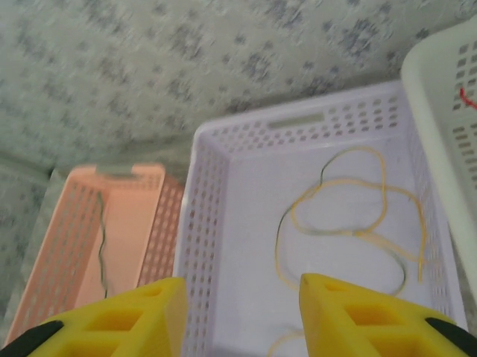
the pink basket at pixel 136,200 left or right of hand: left
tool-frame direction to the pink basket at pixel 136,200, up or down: down
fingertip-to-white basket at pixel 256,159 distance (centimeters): 33.0
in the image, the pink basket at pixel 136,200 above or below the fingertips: above
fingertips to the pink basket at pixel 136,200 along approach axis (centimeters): 36.4
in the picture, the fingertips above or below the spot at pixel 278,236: below
